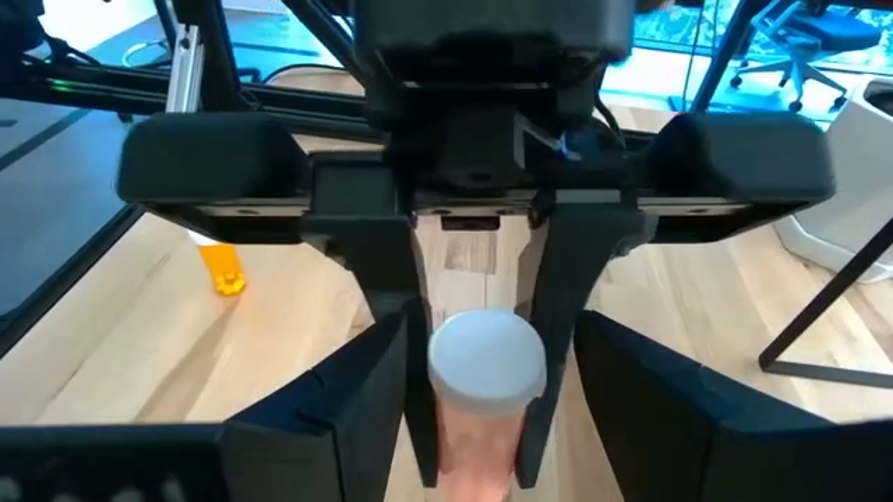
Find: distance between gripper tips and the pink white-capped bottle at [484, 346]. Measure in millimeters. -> 7
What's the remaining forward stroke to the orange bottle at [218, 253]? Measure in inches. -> 7.8
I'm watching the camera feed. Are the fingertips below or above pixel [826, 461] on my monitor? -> above
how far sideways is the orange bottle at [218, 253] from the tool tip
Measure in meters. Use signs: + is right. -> -0.177
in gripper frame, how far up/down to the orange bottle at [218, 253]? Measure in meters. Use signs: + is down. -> 0.056
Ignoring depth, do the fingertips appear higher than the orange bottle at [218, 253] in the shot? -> no
